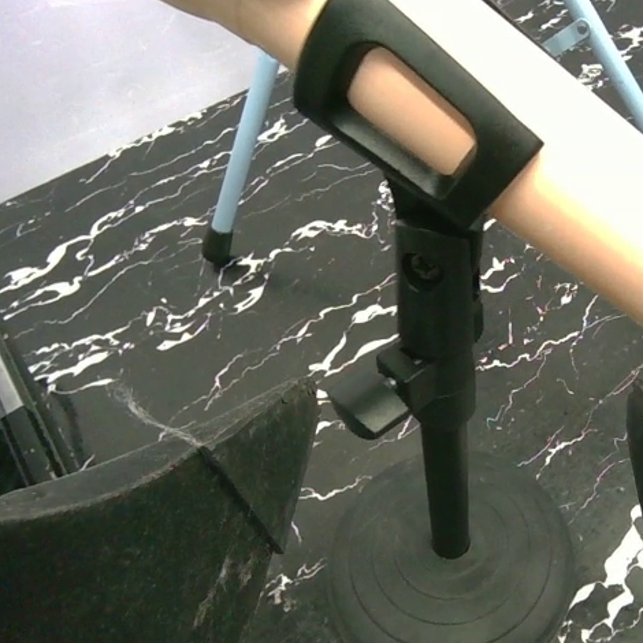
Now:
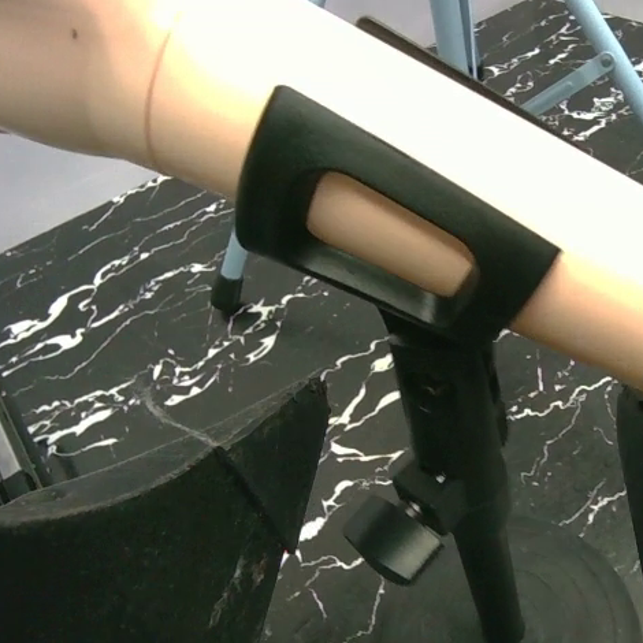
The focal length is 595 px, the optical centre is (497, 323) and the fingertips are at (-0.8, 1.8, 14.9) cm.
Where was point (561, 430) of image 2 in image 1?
[527, 380]
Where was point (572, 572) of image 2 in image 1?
[522, 506]
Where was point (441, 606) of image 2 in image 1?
[398, 514]
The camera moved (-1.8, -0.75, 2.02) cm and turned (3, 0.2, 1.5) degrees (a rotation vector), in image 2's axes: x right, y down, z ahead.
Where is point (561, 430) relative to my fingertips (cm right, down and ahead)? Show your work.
Same point in image 1: (527, 380)
Lens distortion: small
Without the rotation = (527, 380) rotated by (-3, -0.2, -1.5) degrees = (527, 411)
Shift in x = 527 - 561 = -34 px
Pixels from centre = 527 - 497 = 30 px
Depth = (focal length * move right - pixels from centre * move ahead) / shift = (595 * (-1.8) - 30 * 2.02) / (-34) = (-1071 - 60.6) / (-34) = -1131.6 / (-34) = 33.3 cm
Right of the camera = (x - centre x) * depth / focal length = (561 - 497) * 33.3 / 595 = 3.6 cm
Down from the camera = (y - centre y) * depth / focal length = (430 - 323) * 33.3 / 595 = 6.0 cm
From the fingertips = (right, down, depth) - fingertips = (3.6, 6.0, 33.3) - (-0.8, 1.8, 14.9) = (4.4, 4.2, 18.4) cm
Between the fingers? no
